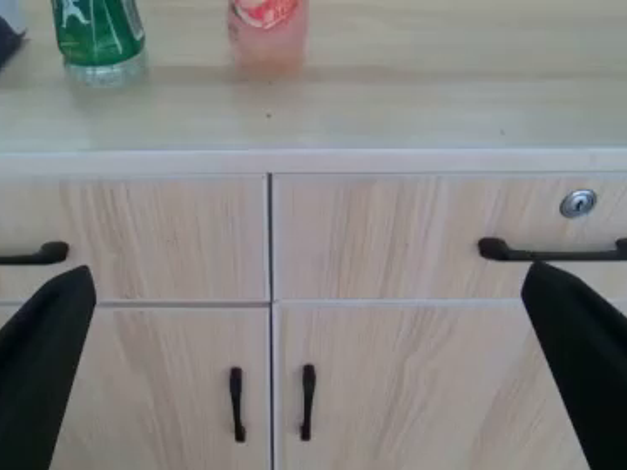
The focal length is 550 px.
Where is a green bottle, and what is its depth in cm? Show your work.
Position in the image: (97, 24)
Edge pixels: (58, 43), (144, 43)
Size in pixels = 144 - 58 = 86 px
Real size ≈ 7.2 cm
Depth = focal length * real size / size in pixels = 550 * 7.2 / 86 = 46.0 cm
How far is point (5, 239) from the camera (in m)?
0.471
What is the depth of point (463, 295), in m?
0.553
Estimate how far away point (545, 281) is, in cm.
11.9
